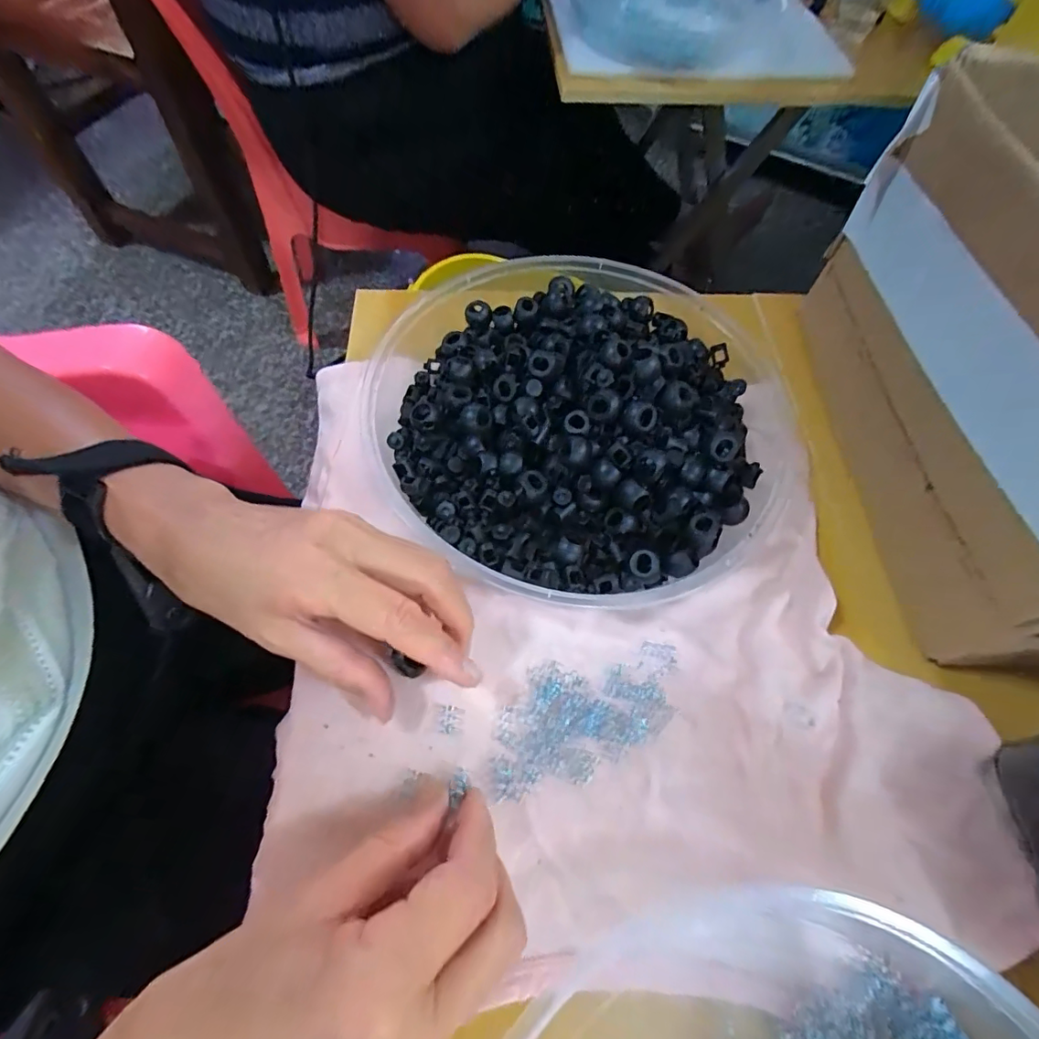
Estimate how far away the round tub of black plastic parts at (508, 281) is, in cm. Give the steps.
Endpoints: (362, 431), (780, 431)
Real size ≈ 24.0 cm
Size in pixels = 780 − 362 = 418 px
Focal length ≈ 510 px
Depth = focal length × real size ÷ size in pixels = 510 × 24.0 ÷ 418 = 29.3 cm
